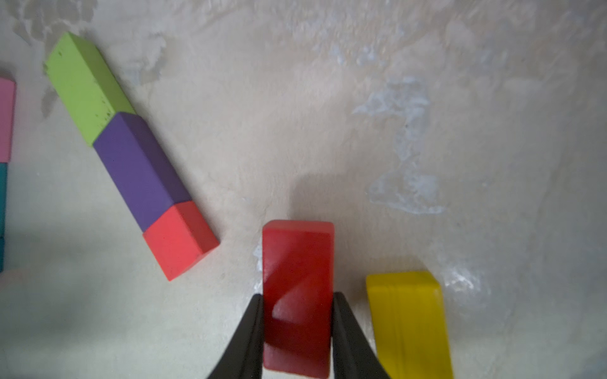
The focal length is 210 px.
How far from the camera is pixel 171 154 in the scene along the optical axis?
0.434 feet

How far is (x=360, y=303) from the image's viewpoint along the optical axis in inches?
4.24

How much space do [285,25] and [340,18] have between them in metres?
0.03

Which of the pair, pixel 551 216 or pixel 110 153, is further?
pixel 110 153

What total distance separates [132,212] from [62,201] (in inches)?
3.58

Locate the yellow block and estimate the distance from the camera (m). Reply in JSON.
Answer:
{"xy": [407, 321], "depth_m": 0.091}

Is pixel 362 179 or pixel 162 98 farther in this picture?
pixel 162 98

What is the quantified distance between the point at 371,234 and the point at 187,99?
12.6 cm

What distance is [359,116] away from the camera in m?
0.10

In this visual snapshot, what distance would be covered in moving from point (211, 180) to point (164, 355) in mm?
119

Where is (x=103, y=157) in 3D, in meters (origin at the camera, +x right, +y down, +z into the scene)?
(-0.117, -0.017, 0.127)

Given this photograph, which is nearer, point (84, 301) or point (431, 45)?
point (431, 45)

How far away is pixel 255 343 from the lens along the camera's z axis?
2.70 inches

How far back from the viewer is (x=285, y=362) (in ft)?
0.30

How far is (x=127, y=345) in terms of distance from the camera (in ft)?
0.50

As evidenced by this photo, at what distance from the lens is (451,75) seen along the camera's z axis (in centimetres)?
9.2

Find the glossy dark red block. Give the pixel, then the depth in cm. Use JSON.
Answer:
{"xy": [297, 262], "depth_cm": 8.8}

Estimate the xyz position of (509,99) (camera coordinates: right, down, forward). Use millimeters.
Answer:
(87, -34, 87)

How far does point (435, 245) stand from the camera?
98 millimetres
